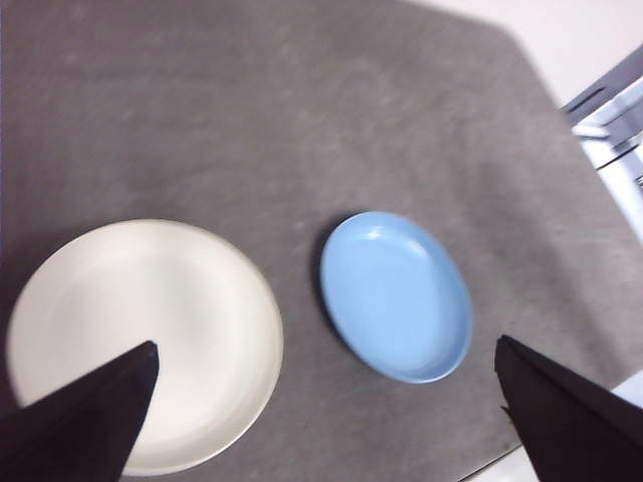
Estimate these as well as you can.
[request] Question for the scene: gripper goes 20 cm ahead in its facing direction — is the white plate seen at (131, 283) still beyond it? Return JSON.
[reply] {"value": true}
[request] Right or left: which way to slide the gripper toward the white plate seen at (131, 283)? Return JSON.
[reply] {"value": "left"}
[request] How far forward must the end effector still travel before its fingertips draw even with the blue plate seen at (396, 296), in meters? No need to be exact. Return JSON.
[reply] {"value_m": 0.37}
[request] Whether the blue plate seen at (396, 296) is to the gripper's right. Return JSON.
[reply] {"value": true}
